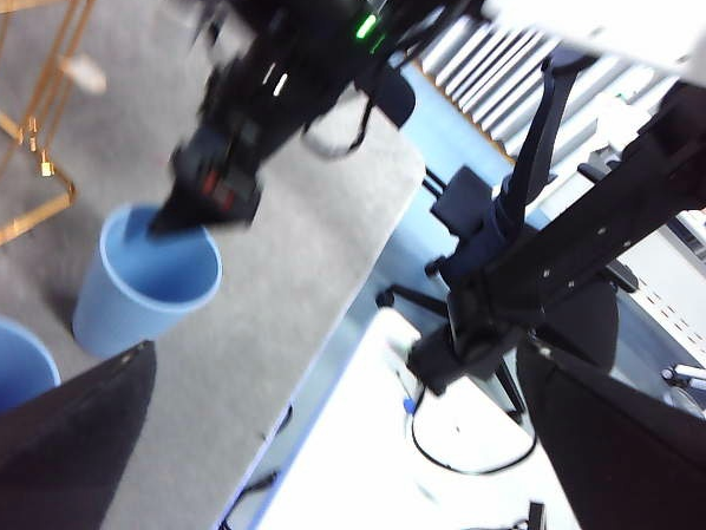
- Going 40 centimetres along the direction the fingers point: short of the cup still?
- nope
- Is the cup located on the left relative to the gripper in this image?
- yep
